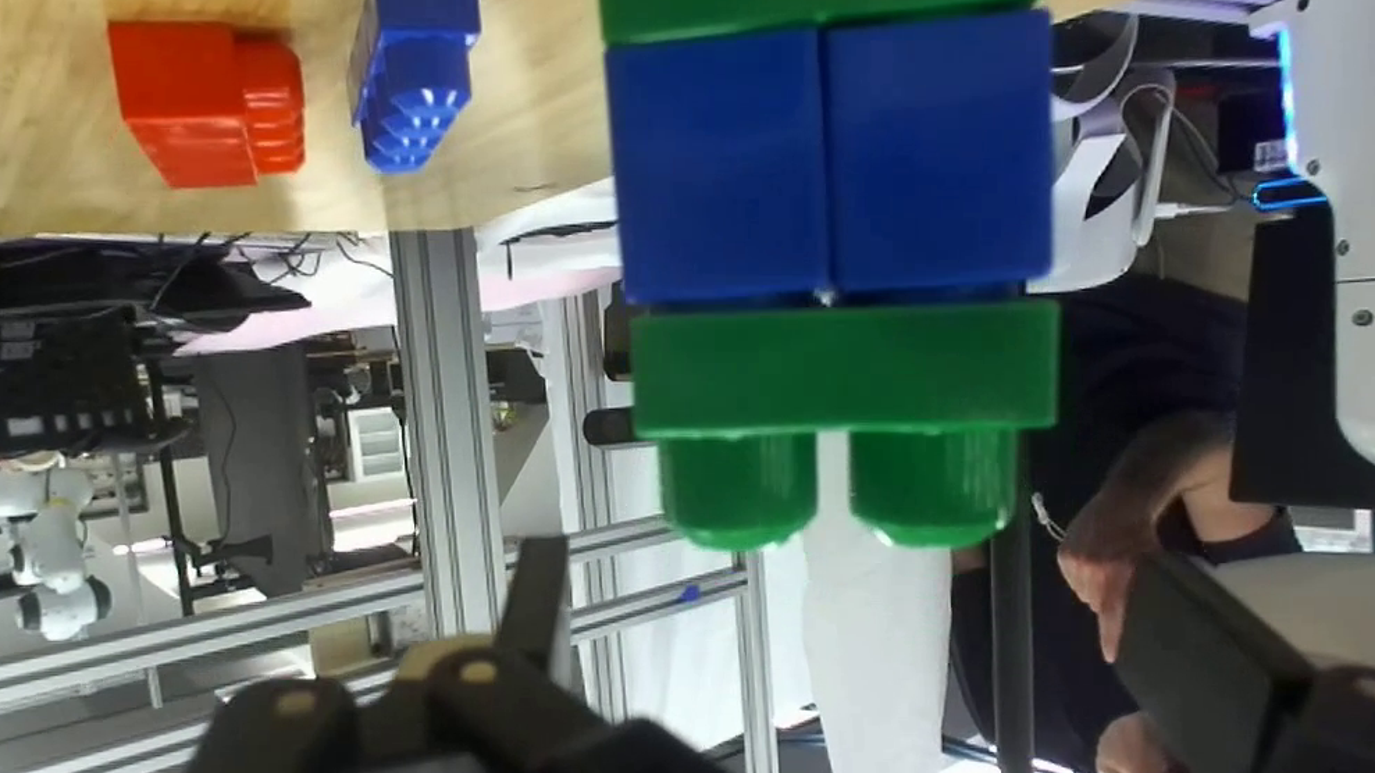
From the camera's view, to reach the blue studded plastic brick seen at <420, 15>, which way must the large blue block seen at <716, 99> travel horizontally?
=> left
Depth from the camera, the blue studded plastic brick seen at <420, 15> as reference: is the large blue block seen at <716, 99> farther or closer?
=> closer
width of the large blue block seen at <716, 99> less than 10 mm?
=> no
